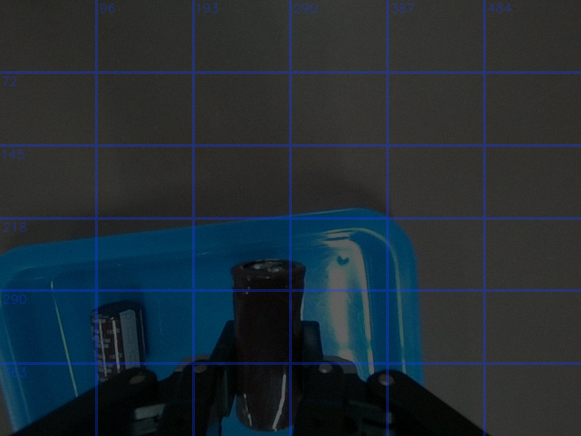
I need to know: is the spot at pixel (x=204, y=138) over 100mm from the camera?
Yep.
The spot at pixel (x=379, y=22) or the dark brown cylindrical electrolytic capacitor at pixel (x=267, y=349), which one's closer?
The dark brown cylindrical electrolytic capacitor at pixel (x=267, y=349).
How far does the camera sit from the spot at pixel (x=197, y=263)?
Approximately 236mm.
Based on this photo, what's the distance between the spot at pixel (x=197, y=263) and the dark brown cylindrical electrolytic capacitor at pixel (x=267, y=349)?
Approximately 120mm.
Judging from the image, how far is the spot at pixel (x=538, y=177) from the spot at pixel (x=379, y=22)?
Approximately 144mm.
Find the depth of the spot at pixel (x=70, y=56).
Approximately 219mm.
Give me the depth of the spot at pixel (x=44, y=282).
Approximately 231mm.
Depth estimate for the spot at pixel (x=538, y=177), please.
Approximately 229mm.
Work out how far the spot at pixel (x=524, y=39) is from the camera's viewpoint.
Approximately 216mm.
